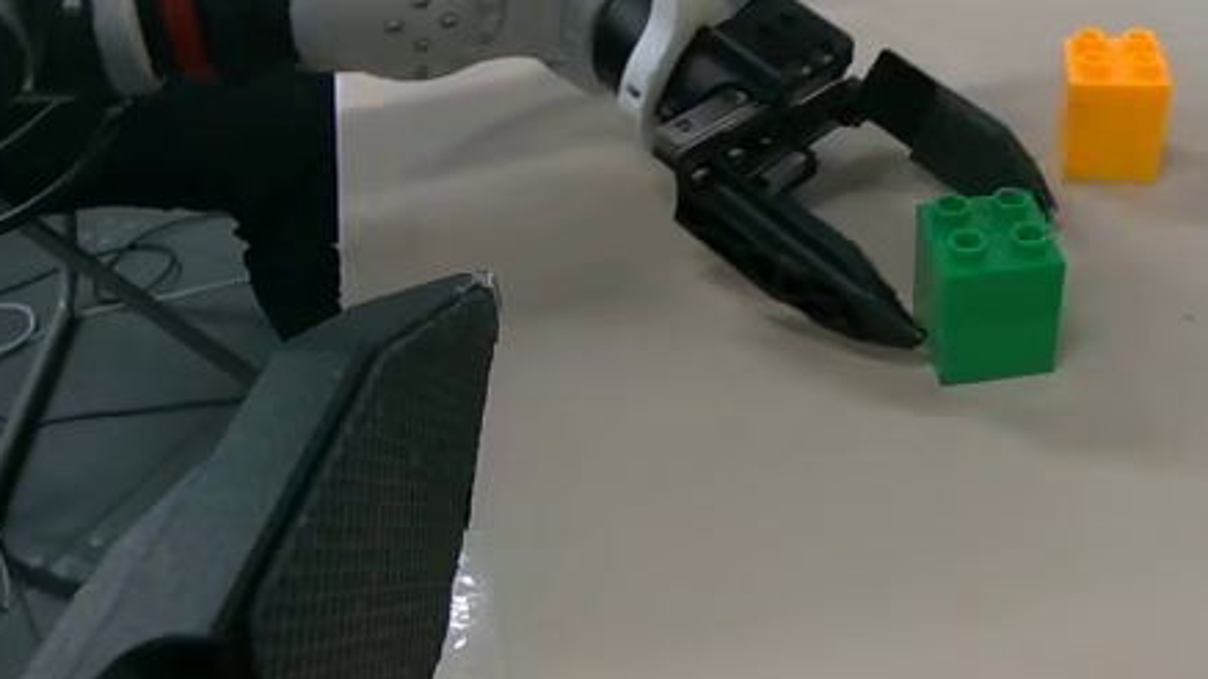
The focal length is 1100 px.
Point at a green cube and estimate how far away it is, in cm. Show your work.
Position in the image: (991, 271)
Endpoints: (991, 197), (991, 379)
Span in the image = 379 - 197 = 182 px
Physical span ≈ 4.7 cm
Distance from the camera = focal length × physical span / span in the image = 1100 × 4.7 / 182 = 28.4 cm
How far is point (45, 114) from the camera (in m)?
0.302
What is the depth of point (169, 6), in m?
0.300
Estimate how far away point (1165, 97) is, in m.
0.327
